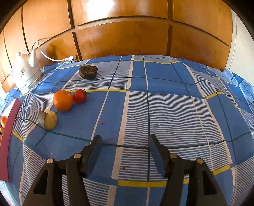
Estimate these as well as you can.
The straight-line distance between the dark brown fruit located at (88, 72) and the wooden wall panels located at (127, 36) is 0.226 m.
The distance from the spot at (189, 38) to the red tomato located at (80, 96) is 0.447 m.
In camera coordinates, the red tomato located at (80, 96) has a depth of 0.164 m.
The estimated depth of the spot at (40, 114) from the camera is 0.117 m.
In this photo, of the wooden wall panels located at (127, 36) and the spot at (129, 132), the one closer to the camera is the spot at (129, 132).
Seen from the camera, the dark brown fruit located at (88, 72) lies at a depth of 0.216 m.
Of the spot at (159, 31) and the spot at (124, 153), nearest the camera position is the spot at (124, 153).
